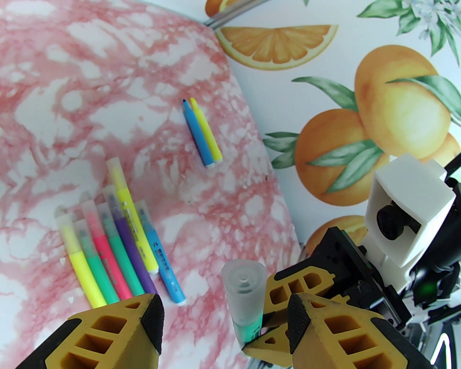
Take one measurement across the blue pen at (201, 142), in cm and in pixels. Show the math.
Actual span: about 12.1 cm
Opposite edges: (183, 99), (211, 167)
Apparent span = sqrt((211 - 183)^2 + (167 - 99)^2) = 74 px
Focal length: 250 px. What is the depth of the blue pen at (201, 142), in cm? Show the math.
Distance = focal length * actual span / apparent span = 250 * 12.1 / 74 = 40.9 cm
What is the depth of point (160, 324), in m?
0.087
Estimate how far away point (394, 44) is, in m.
0.412
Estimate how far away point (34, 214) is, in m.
0.163
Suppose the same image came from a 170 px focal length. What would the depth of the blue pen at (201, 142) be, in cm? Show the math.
Distance = focal length * actual span / apparent span = 170 * 12.1 / 74 = 27.8 cm
